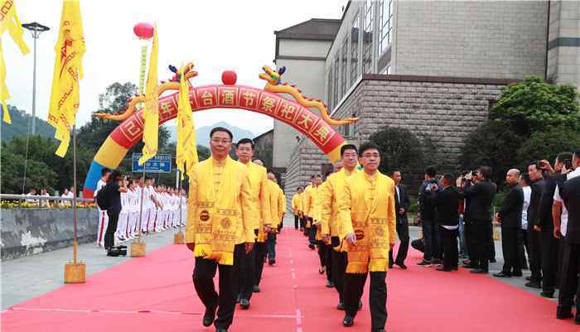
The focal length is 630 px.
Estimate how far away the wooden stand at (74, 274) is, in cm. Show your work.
Edge pixels: (63, 272), (85, 272)
Real size ≈ 29.5 cm
Apparent size = 85 − 63 = 22 px
Depth = focal length × real size / apparent size = 630 × 29.5 / 22 = 844.8 cm
